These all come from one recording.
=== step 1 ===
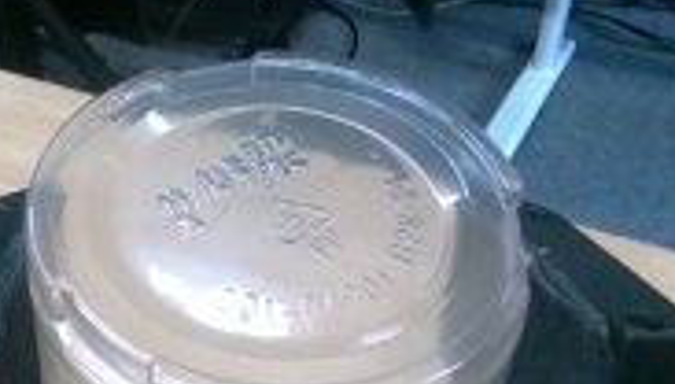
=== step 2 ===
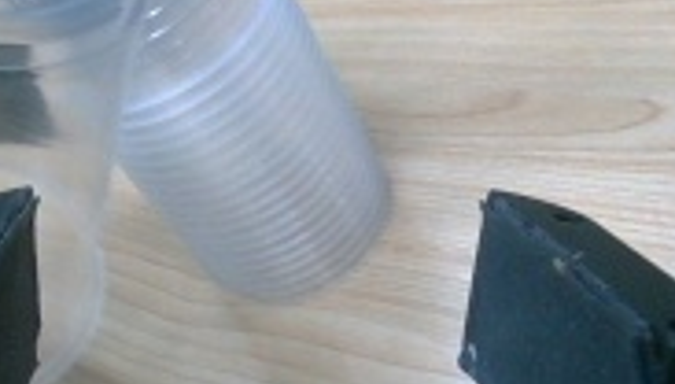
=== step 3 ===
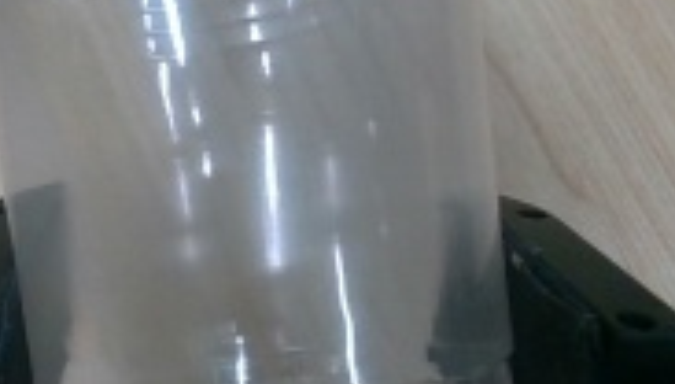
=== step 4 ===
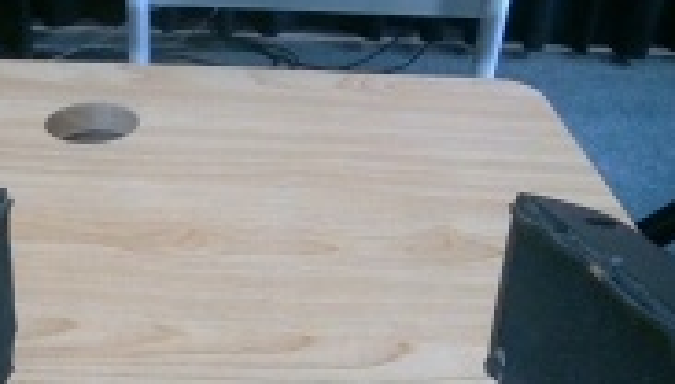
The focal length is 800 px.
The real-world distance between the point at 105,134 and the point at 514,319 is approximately 0.36 m.
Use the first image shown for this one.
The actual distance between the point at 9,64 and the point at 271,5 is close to 0.59 m.
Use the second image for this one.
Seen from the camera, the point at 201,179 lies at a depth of 0.22 m.
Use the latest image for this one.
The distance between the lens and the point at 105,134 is 0.43 m.
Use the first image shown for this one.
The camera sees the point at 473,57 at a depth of 1.88 m.
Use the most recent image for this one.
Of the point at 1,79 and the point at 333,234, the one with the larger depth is the point at 1,79.
